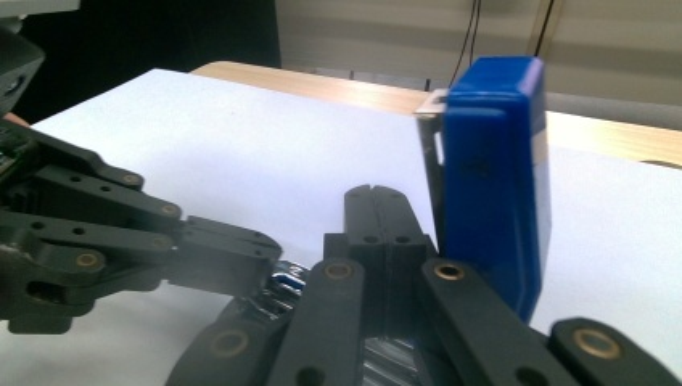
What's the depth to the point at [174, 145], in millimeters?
304 millimeters
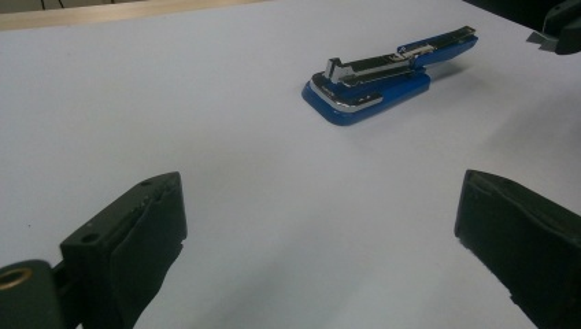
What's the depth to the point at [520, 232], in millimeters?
68 millimeters
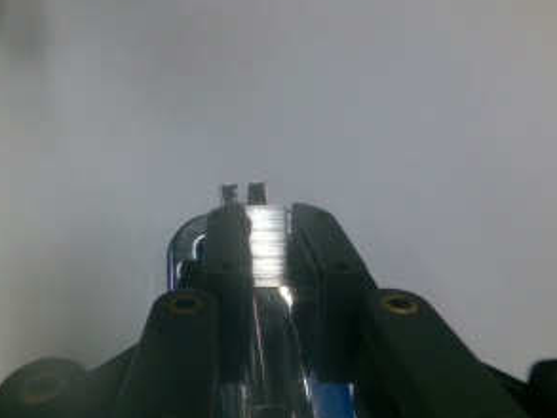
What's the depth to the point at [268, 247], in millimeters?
95 millimeters
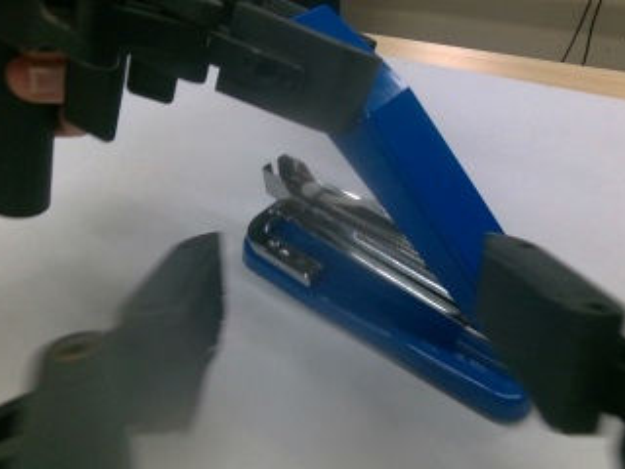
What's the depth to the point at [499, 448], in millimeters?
129 millimeters
